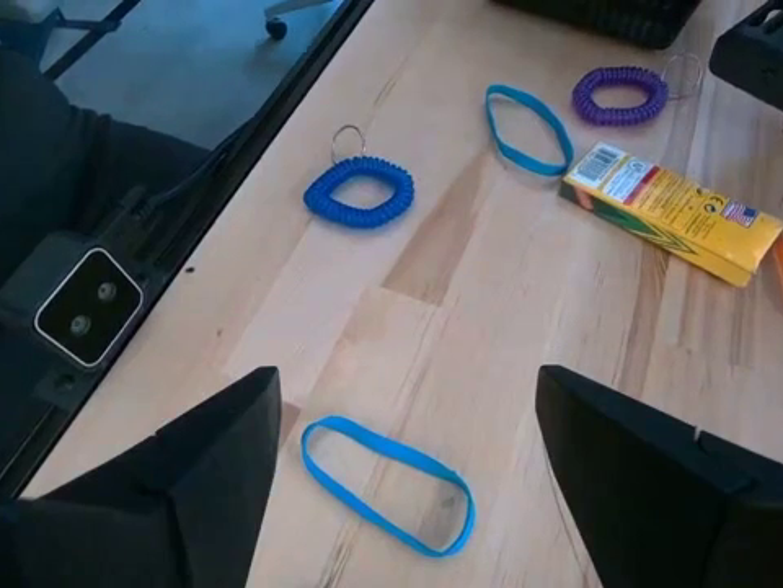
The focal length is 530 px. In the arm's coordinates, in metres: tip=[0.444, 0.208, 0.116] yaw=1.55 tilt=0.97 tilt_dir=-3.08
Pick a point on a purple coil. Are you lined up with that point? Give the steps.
Purple coil: pixel (617, 93)
Going straight down, the gripper lands at: (432, 514)
Error right in the image ~ 0.125 m
Error up in the image ~ 0.234 m
Image right, in the arm's axes = (cos(yaw), sin(yaw)) = (cos(1.55), sin(1.55)) = (0.021, 1.000)
Image up, in the arm's axes = (-sin(yaw), cos(yaw)) = (-1.000, 0.021)
Move = error right * image right + error up * image up = 0.125 * (0.021, 1.000) + 0.234 * (-1.000, 0.021) = (-0.231, 0.130) m
Goal = tip + move = (0.444, 0.208) + (-0.231, 0.130) = (0.213, 0.338) m
Distance to move = sqrt((-0.231)**2 + 0.130**2) = 0.265 m
Lined up (within 0.02 m)? 0.265 >= 0.02, so no
